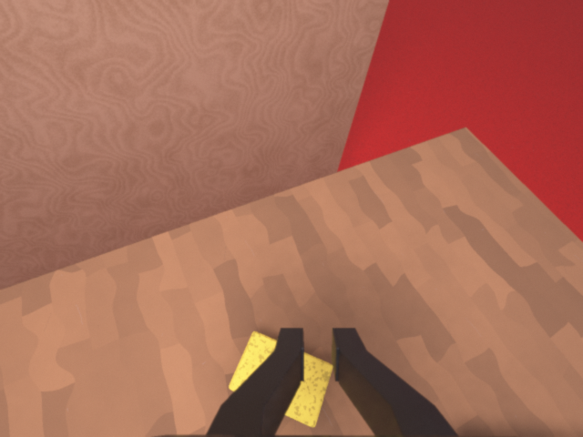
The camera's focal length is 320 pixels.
in-plane offset from the gripper's centerline to the spot at 102,381: left: 204 millimetres, then down: 143 millimetres
lateral correction for the spot at 355,305: right
lateral correction for the spot at 376,268: right
Wrist-cam up/down from the tool axis toward the sponge: down
